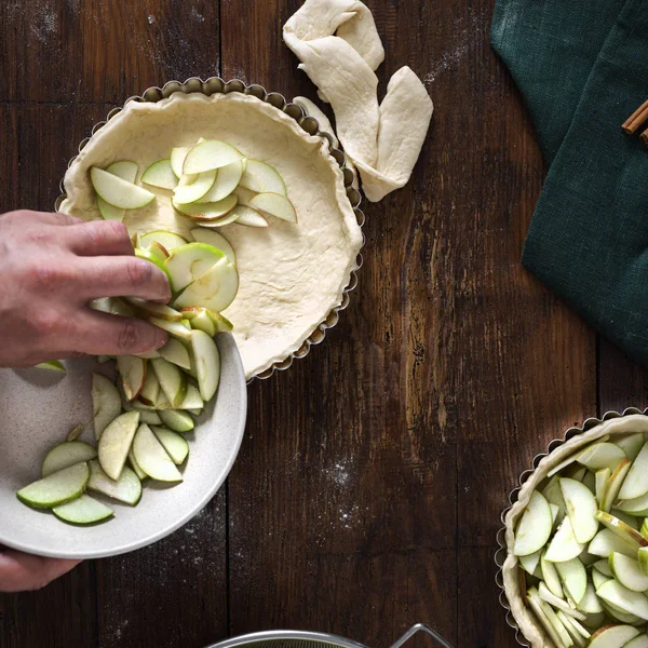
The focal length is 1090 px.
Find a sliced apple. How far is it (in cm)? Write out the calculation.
Location: (117, 443)
Edges: (107, 474), (129, 412)
Size in the image = sqrt((129 - 107)^2 + (474 - 412)^2) = 66 px
Actual size: about 5.1 cm
Distance = focal length * actual size / size in the image = 1090 * 5.1 / 66 = 84.2 cm
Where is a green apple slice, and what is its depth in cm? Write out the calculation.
Location: (56, 487)
Edges: (22, 501), (89, 473)
Size in the image = sqrt((89 - 22)^2 + (501 - 473)^2) = 73 px
Actual size: about 5.4 cm
Distance = focal length * actual size / size in the image = 1090 * 5.4 / 73 = 80.6 cm
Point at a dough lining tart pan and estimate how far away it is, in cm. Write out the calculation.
Location: (301, 129)
Edges: (196, 79), (342, 308)
Size in the image = sqrt((342 - 196)^2 + (308 - 79)^2) = 272 px
Actual size: about 22.4 cm
Distance = focal length * actual size / size in the image = 1090 * 22.4 / 272 = 89.8 cm
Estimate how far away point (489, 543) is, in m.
0.96
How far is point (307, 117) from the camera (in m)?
0.91
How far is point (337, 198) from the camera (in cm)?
89.4
